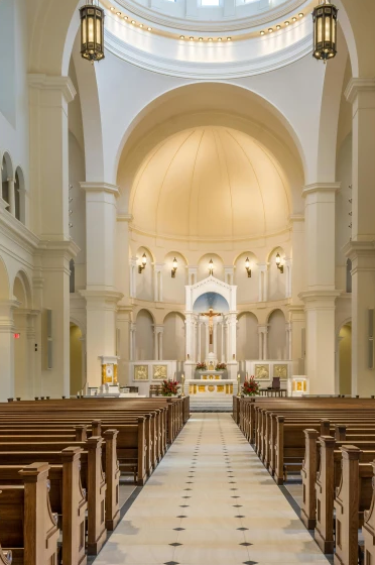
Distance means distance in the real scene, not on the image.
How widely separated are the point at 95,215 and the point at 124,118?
3.61 meters

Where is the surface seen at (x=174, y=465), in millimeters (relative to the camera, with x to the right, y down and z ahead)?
(-190, 2752, 9992)

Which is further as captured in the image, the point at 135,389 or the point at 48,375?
the point at 135,389

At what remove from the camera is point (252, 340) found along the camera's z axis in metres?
31.0

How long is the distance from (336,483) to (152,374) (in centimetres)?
2163

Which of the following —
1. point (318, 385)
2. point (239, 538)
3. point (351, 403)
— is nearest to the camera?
point (239, 538)

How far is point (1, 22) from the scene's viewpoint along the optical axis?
1621cm

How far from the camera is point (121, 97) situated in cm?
2421

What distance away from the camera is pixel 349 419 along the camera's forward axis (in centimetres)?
820

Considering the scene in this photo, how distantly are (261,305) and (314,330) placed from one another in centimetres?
620

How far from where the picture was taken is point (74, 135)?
25811 millimetres

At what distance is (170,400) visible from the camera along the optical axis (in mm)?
15009

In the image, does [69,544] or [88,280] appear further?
[88,280]

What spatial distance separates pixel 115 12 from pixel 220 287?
11.4m

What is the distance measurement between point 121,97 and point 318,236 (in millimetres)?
8625

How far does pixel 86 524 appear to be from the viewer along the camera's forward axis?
18.2 feet

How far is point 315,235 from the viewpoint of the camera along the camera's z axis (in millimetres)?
24501

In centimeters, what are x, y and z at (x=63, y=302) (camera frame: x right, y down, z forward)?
(-322, 51, 1748)

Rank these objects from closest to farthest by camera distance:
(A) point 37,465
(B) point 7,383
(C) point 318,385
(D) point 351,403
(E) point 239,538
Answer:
1. (A) point 37,465
2. (E) point 239,538
3. (D) point 351,403
4. (B) point 7,383
5. (C) point 318,385

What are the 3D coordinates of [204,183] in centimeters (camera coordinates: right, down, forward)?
(77, -455, 3102)

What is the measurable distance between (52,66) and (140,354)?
15141 mm

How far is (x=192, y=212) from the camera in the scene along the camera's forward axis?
31.5m
